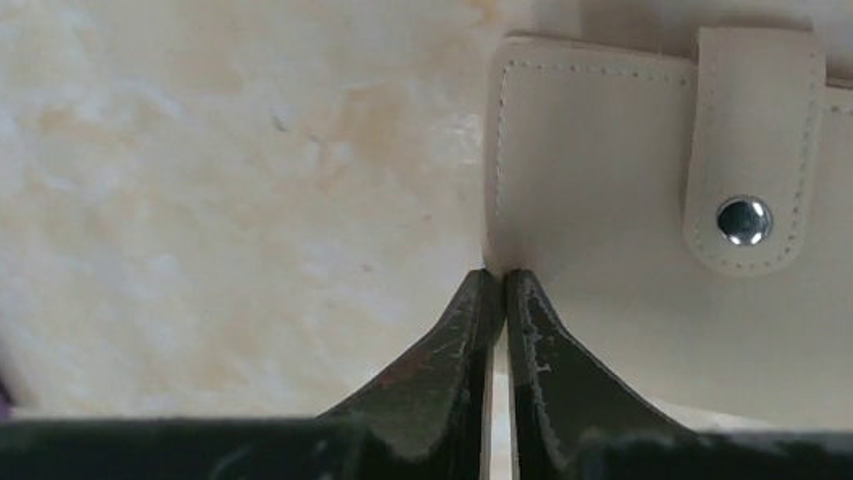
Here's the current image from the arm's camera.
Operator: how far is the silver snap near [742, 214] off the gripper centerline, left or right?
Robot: right 4.8 cm
